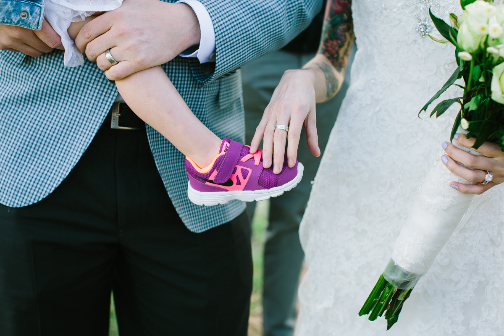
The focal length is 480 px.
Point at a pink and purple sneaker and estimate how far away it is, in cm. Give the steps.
Location: (237, 177)
Edges: (189, 179), (302, 174)
Apparent size = √((302 − 189)² + (179 − 174)²) = 113 px
Actual size ≈ 16.0 cm
Distance = focal length × actual size ÷ apparent size = 480 × 16.0 ÷ 113 = 68.0 cm
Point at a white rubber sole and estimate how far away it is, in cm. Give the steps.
Location: (241, 194)
Edges: (190, 200), (300, 180)
Apparent size = √((300 − 190)² + (200 − 180)²) = 112 px
Actual size ≈ 15.9 cm
Distance = focal length × actual size ÷ apparent size = 480 × 15.9 ÷ 112 = 68.1 cm
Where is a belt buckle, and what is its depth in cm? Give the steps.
Location: (116, 118)
Edges: (111, 105), (123, 129)
Apparent size = √((123 − 111)² + (129 − 105)²) = 27 px
Actual size ≈ 3.8 cm
Distance = focal length × actual size ÷ apparent size = 480 × 3.8 ÷ 27 = 67.6 cm
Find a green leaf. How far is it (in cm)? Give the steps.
Location: (442, 88)
Edges: (418, 114), (459, 67)
Apparent size = √((459 − 418)² + (114 − 67)²) = 62 px
Actual size ≈ 7.5 cm
Distance = focal length × actual size ÷ apparent size = 480 × 7.5 ÷ 62 = 58.1 cm
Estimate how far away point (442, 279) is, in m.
0.71
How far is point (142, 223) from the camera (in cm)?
72.7
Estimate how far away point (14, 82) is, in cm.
67.4
